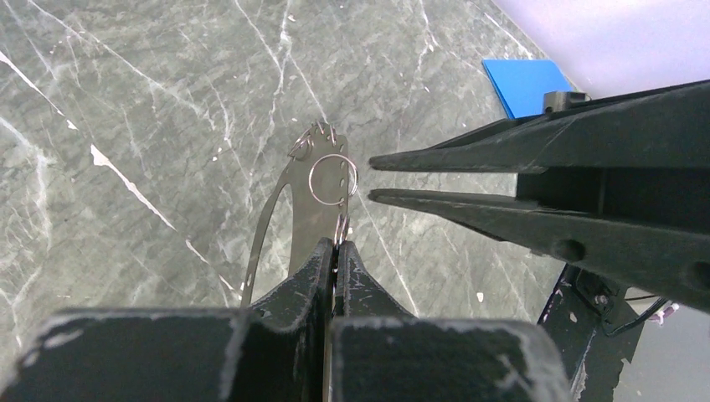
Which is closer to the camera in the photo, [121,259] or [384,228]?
[121,259]

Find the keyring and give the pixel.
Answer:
(333, 180)

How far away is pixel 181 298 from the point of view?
0.289 metres

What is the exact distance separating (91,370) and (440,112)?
0.471 metres

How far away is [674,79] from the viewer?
0.554 meters

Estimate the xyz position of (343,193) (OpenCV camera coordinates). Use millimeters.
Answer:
(-5, -5, 170)

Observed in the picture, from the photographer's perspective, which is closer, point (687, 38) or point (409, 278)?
point (409, 278)

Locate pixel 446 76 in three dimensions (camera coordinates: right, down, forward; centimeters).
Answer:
(12.6, -17.2, 49.1)

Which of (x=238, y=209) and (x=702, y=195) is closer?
(x=702, y=195)

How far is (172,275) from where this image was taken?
29.2cm

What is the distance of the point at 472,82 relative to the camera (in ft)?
1.659

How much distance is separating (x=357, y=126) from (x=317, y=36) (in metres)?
0.126

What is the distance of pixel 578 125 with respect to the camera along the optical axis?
11.6 cm

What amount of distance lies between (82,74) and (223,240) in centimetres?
19.8

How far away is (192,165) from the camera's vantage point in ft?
1.078

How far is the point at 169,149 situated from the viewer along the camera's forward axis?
0.326m

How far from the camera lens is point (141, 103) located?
33.2 centimetres

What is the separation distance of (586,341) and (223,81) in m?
0.496
